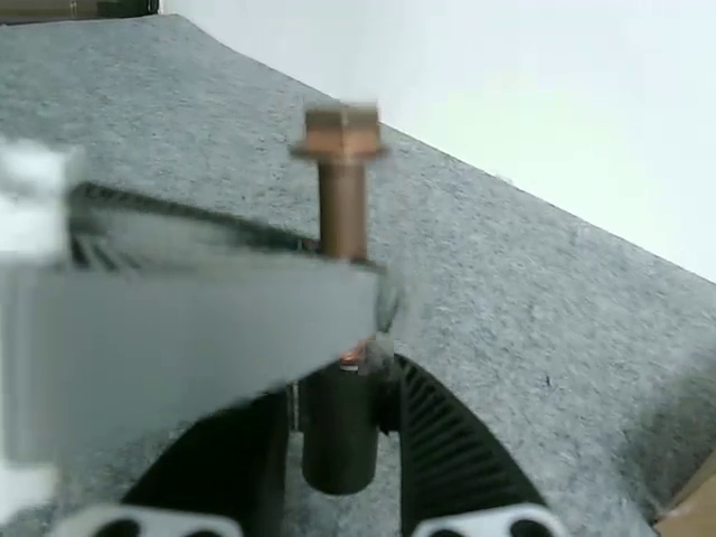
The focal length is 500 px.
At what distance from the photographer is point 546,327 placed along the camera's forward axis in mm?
322

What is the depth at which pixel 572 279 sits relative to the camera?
37.2 centimetres

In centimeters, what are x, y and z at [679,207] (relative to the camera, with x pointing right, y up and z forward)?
(24.6, 4.9, 40.4)

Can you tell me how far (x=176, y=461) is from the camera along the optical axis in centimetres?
8.4

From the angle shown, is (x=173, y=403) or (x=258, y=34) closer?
(x=173, y=403)

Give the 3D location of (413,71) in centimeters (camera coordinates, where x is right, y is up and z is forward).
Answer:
(4.0, 19.1, 48.7)

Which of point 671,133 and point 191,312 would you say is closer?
point 191,312

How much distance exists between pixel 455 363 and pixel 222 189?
0.21m

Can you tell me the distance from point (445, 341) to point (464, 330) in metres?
0.02

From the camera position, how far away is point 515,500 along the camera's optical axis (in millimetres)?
80

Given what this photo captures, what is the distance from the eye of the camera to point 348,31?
20.09 inches

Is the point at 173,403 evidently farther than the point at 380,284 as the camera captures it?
No

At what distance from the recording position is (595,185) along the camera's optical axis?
43.3cm

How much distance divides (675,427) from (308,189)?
28.8 centimetres

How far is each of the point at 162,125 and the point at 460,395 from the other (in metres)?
0.34

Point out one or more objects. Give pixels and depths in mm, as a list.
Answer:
- dark sleeve [338, 437]: 116 mm

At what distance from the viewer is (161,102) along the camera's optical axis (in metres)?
0.47

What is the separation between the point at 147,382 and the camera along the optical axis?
5.8cm
